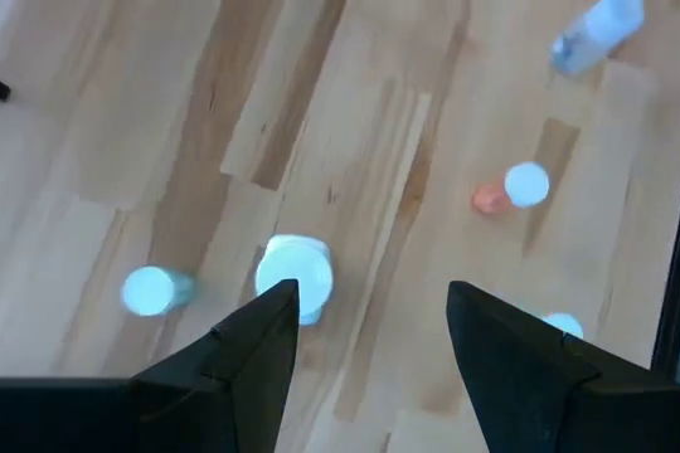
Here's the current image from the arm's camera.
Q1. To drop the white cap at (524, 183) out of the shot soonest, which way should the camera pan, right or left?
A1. left

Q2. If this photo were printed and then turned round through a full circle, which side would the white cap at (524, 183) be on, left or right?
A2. right

